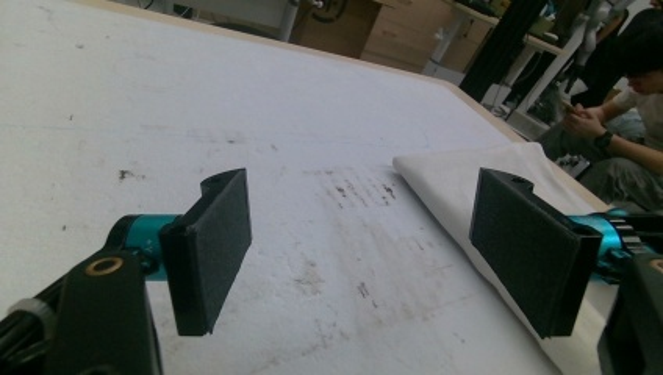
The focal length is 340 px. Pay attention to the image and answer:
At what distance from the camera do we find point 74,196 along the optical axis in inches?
6.44

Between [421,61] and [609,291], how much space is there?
317.5 cm

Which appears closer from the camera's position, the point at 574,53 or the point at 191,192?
the point at 191,192

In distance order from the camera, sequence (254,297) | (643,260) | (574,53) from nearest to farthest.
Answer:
(643,260), (254,297), (574,53)

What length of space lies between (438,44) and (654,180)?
1267 millimetres

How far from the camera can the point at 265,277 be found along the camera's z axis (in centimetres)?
17.0

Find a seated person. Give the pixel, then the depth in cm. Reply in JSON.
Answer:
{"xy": [624, 94], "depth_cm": 150.8}

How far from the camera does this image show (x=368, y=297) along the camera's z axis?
0.604ft

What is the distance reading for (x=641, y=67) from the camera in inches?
50.76

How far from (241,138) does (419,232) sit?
0.148m

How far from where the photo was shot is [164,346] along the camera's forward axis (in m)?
0.130

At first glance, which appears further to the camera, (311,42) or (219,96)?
(311,42)

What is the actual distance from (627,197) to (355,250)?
1.642 meters

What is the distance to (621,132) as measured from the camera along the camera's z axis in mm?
1521

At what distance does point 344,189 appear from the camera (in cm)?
25.0

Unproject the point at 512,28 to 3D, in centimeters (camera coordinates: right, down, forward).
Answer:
(65.7, -57.7, 122.6)

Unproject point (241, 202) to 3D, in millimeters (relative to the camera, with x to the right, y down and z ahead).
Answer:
(-26, 4, 98)

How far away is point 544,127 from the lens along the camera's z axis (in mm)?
2767
